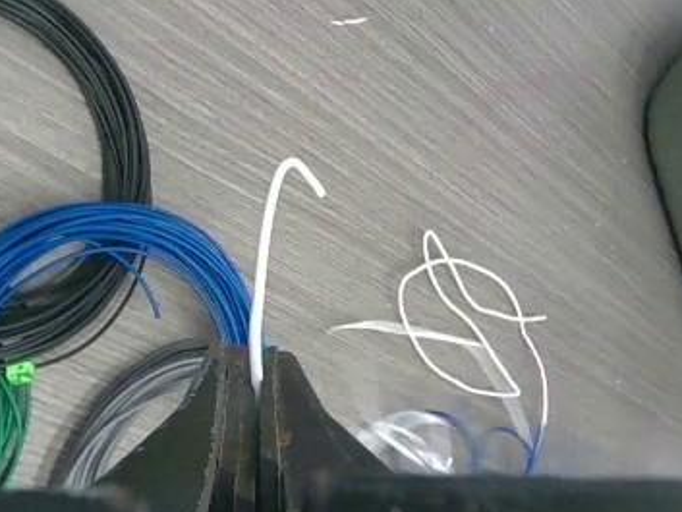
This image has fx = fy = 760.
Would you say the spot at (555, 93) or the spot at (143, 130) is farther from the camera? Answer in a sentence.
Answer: Looking at the spot at (555, 93) and the spot at (143, 130), the one further back is the spot at (555, 93).
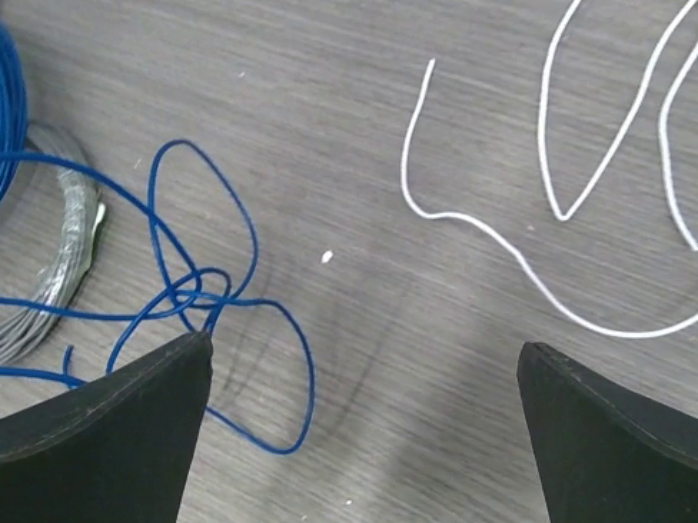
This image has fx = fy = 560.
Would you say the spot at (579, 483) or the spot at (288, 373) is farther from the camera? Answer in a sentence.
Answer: Looking at the spot at (579, 483) and the spot at (288, 373), the one further back is the spot at (288, 373).
